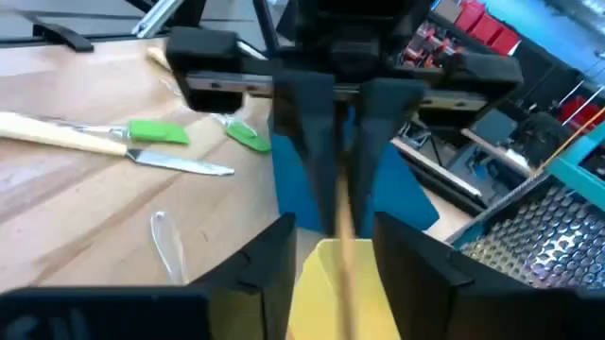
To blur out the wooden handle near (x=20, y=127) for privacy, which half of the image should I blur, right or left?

left

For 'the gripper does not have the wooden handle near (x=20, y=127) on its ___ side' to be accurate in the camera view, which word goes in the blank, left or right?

right

